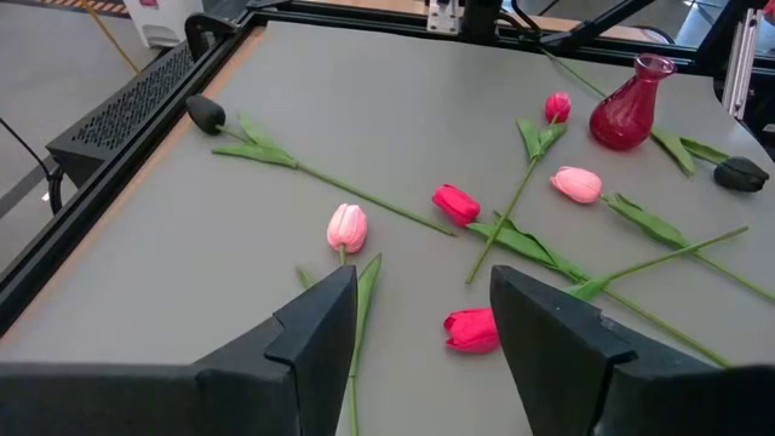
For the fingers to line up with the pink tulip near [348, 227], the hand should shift five centimetres to the left.
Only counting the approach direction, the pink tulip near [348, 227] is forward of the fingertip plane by twenty-two centimetres.
